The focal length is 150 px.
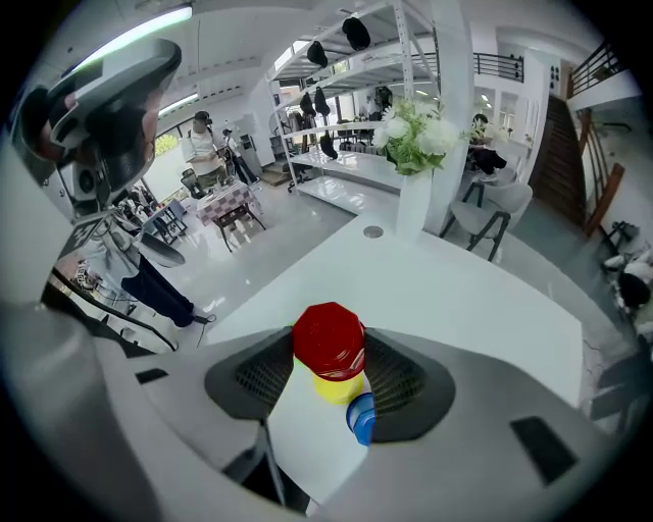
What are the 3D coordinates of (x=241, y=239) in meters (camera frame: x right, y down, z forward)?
(-1.287, -0.255, 2.051)

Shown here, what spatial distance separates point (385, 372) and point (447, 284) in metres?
0.308

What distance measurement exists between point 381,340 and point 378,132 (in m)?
0.318

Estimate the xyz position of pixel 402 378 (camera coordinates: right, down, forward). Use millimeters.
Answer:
(39, 65, 65)

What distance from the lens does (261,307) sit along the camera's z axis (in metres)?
0.324

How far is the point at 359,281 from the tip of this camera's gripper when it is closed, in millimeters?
242

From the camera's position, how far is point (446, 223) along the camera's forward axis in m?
1.363

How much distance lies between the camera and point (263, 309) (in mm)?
320

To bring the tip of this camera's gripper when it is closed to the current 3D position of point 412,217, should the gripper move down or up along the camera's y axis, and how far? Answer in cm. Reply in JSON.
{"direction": "up", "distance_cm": 14.9}

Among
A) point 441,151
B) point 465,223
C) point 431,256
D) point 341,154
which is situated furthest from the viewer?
point 341,154

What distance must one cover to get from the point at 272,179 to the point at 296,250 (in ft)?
9.116

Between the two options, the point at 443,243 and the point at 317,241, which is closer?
the point at 443,243

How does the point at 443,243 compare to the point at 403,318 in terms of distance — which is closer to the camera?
the point at 403,318

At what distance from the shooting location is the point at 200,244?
2209 millimetres

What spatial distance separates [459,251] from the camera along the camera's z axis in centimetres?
34.2

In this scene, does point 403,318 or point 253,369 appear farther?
point 403,318

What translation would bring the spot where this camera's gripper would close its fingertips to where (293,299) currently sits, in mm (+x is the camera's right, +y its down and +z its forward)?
(-74, 42, 223)

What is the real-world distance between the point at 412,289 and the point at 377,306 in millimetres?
89

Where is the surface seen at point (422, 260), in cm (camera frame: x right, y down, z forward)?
(23.0, 1.0, 34.6)

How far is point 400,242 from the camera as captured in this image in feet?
1.315

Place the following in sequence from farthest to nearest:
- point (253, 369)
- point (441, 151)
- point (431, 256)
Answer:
point (431, 256) > point (441, 151) > point (253, 369)

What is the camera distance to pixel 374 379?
0.089 m

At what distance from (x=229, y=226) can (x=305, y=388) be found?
2811 millimetres

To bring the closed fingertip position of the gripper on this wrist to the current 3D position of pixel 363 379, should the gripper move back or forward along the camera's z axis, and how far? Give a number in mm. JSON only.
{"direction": "forward", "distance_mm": 98}

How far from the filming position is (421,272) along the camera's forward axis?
32.3cm

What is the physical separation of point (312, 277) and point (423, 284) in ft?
0.832

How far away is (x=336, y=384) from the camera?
0.489 ft
